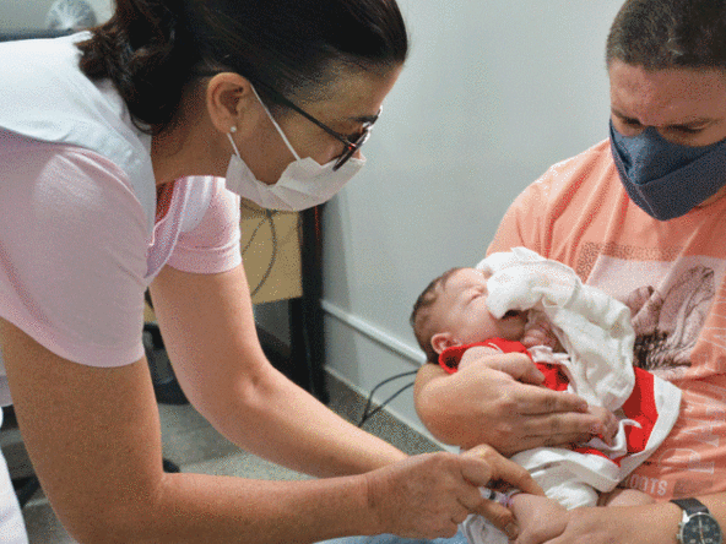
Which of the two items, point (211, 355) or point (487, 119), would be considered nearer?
point (211, 355)

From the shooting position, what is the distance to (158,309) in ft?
4.42

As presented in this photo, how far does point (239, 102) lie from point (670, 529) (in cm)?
78

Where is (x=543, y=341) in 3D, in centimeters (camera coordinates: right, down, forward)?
(32, 12, 147)

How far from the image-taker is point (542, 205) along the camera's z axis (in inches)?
63.5

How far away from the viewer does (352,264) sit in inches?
129

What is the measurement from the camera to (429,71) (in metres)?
2.71

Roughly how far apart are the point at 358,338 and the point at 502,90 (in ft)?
4.07

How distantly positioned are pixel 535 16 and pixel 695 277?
3.67 ft

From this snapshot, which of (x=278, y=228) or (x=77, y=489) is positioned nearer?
(x=77, y=489)

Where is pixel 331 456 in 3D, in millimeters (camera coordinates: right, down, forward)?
(-50, 296, 1353)

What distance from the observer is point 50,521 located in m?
2.59

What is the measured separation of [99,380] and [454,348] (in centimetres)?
74

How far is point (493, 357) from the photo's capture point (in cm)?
137

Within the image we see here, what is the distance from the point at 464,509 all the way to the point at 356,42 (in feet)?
1.98

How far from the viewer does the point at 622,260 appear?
1.47 metres

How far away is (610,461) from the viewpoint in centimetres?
127

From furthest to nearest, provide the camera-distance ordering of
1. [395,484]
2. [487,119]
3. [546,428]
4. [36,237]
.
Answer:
[487,119], [546,428], [395,484], [36,237]

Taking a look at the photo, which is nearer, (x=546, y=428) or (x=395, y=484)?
(x=395, y=484)

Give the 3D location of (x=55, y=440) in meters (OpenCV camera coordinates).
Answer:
(-0.32, 0.18, 0.89)

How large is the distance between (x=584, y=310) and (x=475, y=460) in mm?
404

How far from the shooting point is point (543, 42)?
7.30ft

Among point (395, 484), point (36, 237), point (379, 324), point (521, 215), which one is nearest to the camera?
point (36, 237)
